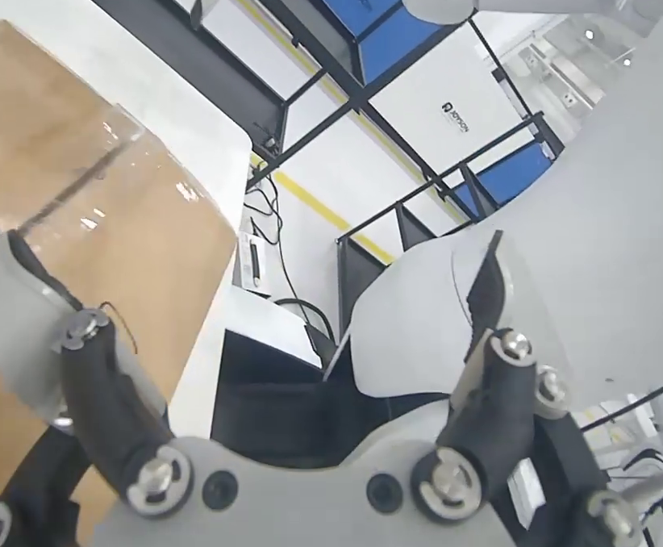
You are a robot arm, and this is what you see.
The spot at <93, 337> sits 0.075m from the camera.
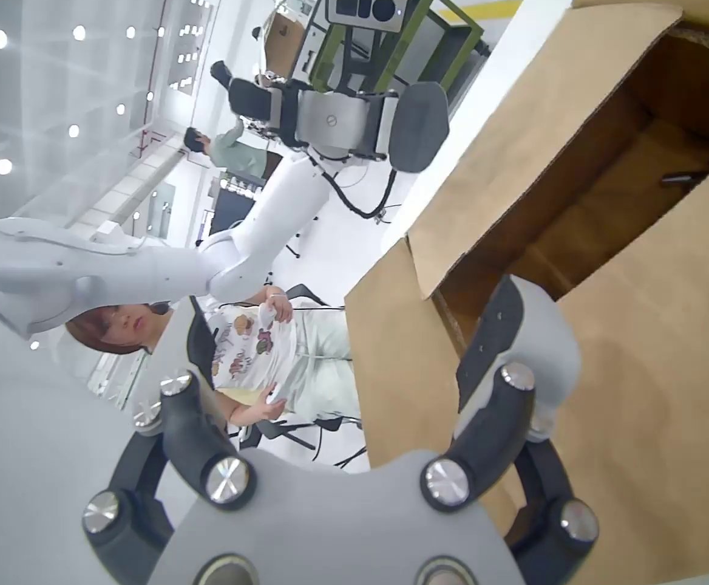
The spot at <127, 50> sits 4.059m from the camera.
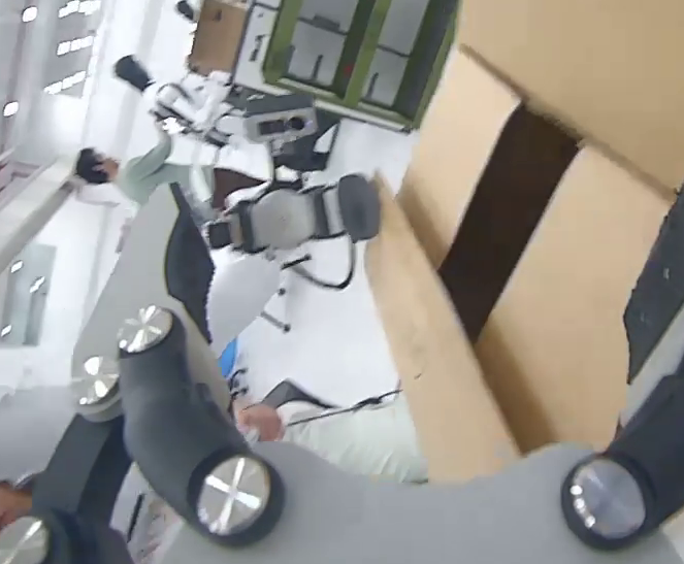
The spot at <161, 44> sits 6.126m from the camera.
